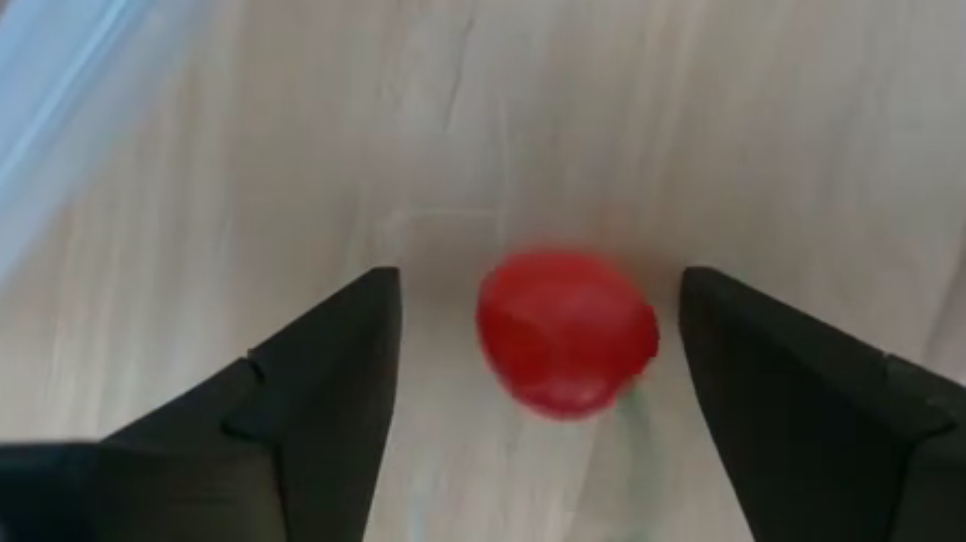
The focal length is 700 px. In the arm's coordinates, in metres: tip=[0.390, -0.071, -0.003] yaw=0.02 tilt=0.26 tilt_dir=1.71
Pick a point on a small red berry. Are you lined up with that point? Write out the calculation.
Small red berry: at (564, 330)
Spot straight below the gripper: (547, 304)
Gap right in the picture ≈ 0.002 m
Gap up in the picture ≈ -0.002 m
Picture right, in the arm's axes = (cos(yaw), sin(yaw)) = (cos(0.02), sin(0.02)) = (1.000, 0.020)
Picture up, in the arm's axes = (-sin(yaw), cos(yaw)) = (-0.020, 1.000)
Move = gap right × picture right + gap up × picture up = 0.002 × (1.000, 0.020) + (-0.002) × (-0.020, 1.000) = (0.002, -0.002) m
New position = tip + move = (0.390, -0.071) + (0.002, -0.002) = (0.392, -0.073) m
Length of the move = √(0.002² + (-0.002)²) = 0.003 m
Lined up (within 0.02 m)? 0.003 < 0.02, so yes
